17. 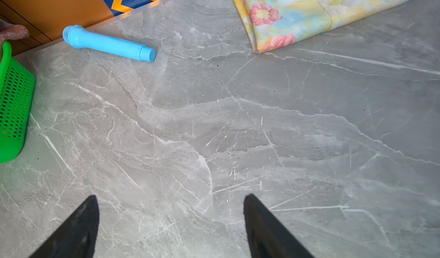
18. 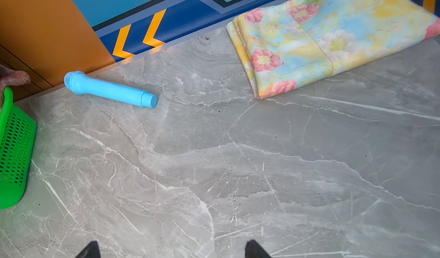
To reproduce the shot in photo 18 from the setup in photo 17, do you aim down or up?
Up
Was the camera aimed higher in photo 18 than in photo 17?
Yes
